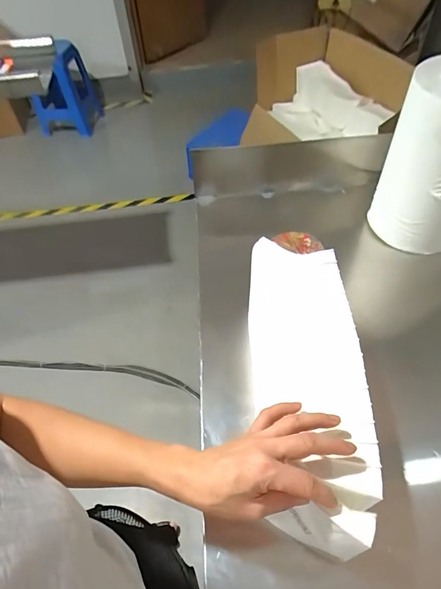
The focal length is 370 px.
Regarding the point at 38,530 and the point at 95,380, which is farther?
the point at 95,380

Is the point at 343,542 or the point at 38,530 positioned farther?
the point at 343,542

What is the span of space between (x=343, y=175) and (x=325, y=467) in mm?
705

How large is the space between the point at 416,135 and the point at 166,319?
1528 mm

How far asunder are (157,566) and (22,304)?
6.430 feet

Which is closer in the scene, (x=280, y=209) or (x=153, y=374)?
(x=280, y=209)

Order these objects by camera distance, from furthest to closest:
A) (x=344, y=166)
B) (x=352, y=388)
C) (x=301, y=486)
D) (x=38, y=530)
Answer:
(x=344, y=166) → (x=352, y=388) → (x=301, y=486) → (x=38, y=530)

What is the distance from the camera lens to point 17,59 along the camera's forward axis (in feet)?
4.844

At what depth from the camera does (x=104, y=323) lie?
2069 millimetres

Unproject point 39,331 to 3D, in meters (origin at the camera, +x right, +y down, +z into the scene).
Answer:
(-1.001, 0.226, 2.061)

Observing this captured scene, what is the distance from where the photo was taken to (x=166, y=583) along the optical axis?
37.7cm

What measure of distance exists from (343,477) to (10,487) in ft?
0.906

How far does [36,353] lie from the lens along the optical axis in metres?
2.036

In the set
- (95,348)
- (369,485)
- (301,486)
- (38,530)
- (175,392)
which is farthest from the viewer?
(95,348)

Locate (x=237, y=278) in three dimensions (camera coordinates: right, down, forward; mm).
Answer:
(44, -30, 1041)

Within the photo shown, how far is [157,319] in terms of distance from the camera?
2002mm

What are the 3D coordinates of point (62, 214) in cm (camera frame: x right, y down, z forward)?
(-99.8, -46.5, 252.3)

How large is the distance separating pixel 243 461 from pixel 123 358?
186.9 centimetres

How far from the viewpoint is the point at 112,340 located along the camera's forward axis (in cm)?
206.5

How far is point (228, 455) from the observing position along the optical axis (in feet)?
0.995

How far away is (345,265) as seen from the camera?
2.699ft

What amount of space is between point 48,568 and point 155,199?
2561mm

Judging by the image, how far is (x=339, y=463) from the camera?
0.330m
